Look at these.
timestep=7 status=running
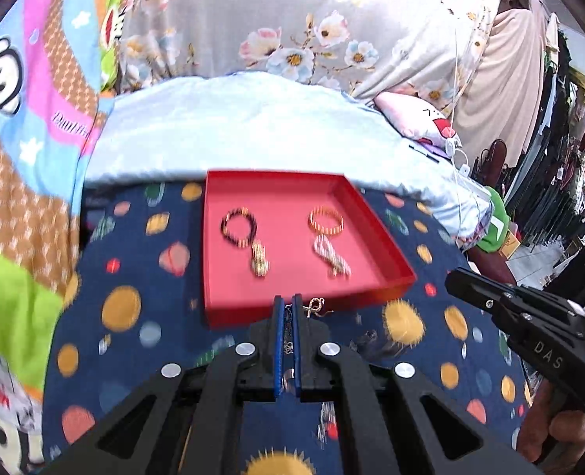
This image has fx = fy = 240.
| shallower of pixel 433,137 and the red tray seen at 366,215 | The red tray seen at 366,215 |
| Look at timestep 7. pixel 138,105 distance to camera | 0.58 meters |
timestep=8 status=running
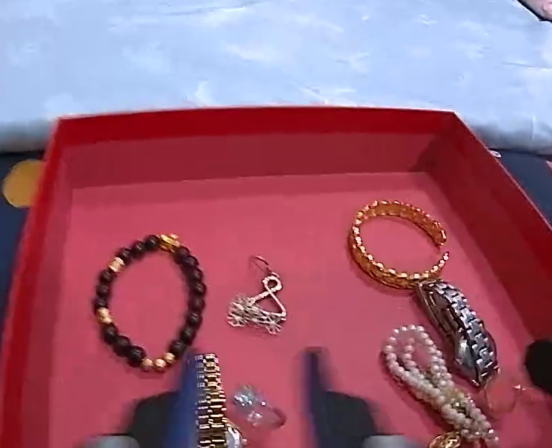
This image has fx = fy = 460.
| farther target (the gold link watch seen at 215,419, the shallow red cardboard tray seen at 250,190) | The shallow red cardboard tray |
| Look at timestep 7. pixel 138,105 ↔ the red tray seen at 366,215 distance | 0.76 meters |
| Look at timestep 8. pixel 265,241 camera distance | 0.24 meters |
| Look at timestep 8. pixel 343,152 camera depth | 0.27 meters |
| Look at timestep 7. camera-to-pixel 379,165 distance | 0.56 meters |
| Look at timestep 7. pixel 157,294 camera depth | 0.24 meters |
